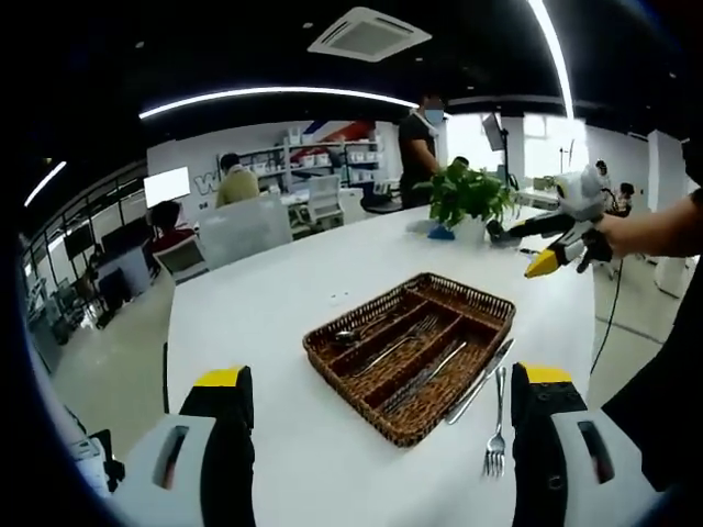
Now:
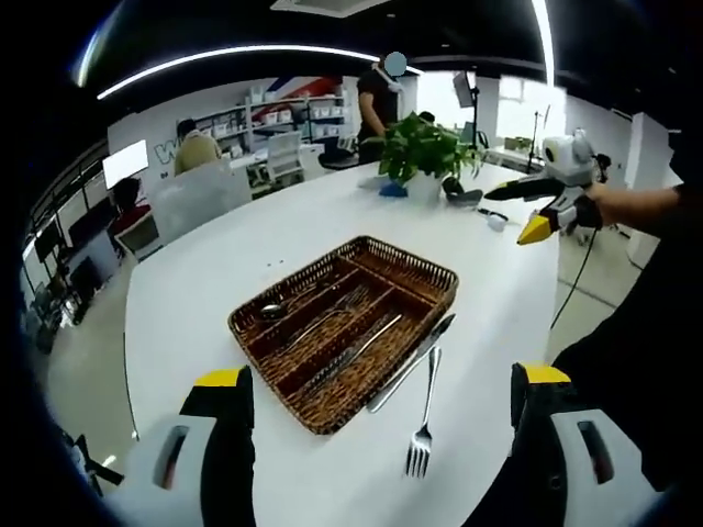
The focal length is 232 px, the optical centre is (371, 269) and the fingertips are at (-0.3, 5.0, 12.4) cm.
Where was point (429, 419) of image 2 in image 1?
[502, 427]
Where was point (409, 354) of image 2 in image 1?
[479, 373]
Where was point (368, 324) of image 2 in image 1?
[439, 349]
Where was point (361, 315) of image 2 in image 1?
[434, 341]
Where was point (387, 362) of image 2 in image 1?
[460, 380]
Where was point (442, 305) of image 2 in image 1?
[504, 330]
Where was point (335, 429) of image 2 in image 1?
[418, 440]
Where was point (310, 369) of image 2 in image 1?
[392, 387]
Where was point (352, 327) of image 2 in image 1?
[426, 352]
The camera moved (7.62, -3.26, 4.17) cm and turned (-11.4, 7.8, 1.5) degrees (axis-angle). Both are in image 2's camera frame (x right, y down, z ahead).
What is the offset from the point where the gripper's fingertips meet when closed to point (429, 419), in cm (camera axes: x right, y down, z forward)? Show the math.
Same point in image 1: (502, 427)
Lens distortion: too large to triangulate
Depth by eye ≈ 25.1 cm
Right of the camera ≈ 7.6 cm
Down from the camera ≈ 19.6 cm
Offset = (right, down, depth) - fingertips = (7.6, 19.6, 25.1) - (-0.3, 5.0, 12.4) = (7.9, 14.6, 12.7) cm
Between the fingers? no
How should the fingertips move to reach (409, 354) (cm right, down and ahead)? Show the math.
Same point in image 1: (479, 373)
Lens distortion: too large to triangulate
Depth by eye ≈ 32.9 cm
Right of the camera ≈ 5.6 cm
Down from the camera ≈ 12.7 cm
Offset = (right, down, depth) - fingertips = (5.6, 12.7, 32.9) - (-0.3, 5.0, 12.4) = (5.9, 7.7, 20.5) cm
Between the fingers? no
